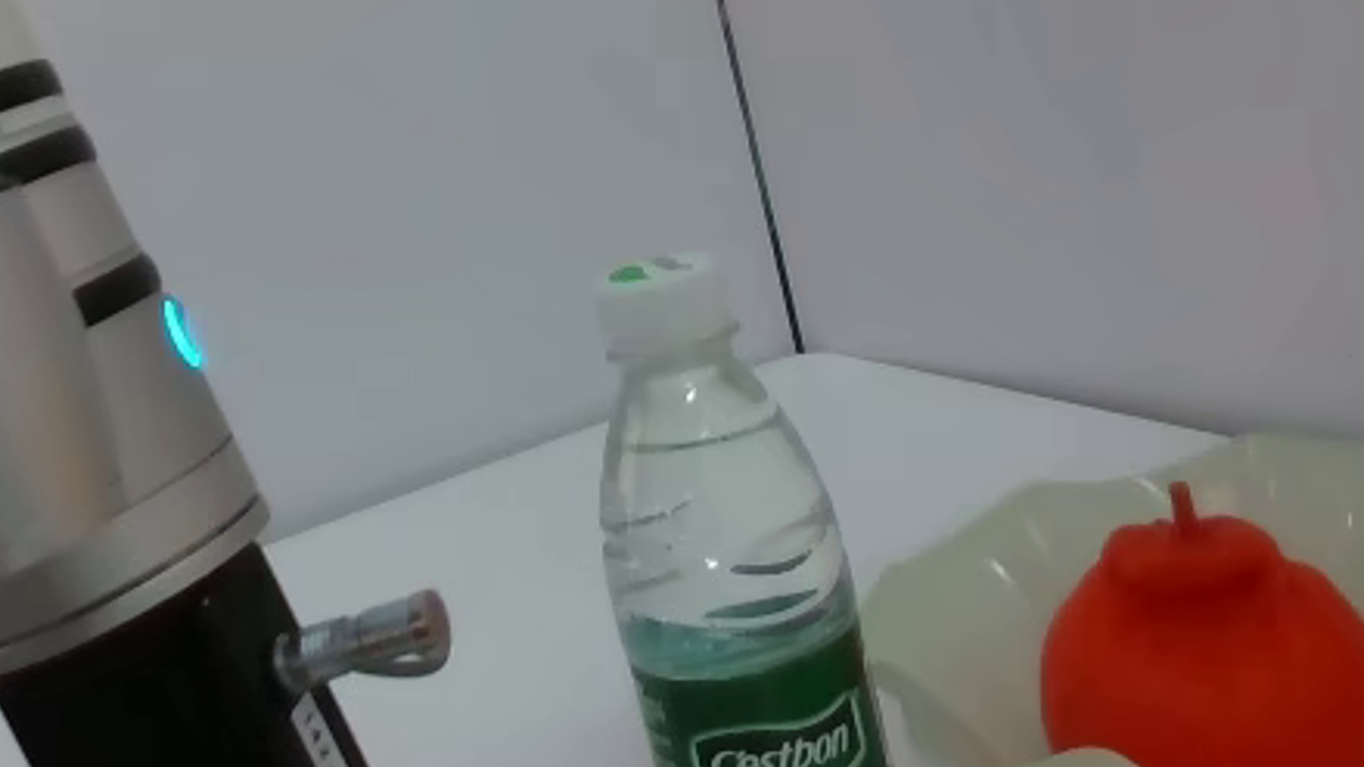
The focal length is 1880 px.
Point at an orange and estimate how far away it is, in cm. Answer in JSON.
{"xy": [1219, 650], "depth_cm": 47.4}
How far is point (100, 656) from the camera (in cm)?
31.1
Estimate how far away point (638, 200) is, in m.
0.988
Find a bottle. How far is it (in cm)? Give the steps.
Pixel: (756, 712)
Edge pixels: (619, 639), (852, 587)
Apparent size = √((852 - 619)² + (639 - 587)²) = 239 px
Real size ≈ 5.8 cm
Distance from the camera = focal length × real size / apparent size = 1880 × 5.8 / 239 = 45.6 cm
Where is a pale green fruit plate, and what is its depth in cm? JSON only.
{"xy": [986, 603], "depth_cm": 55.5}
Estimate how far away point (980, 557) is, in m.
0.566
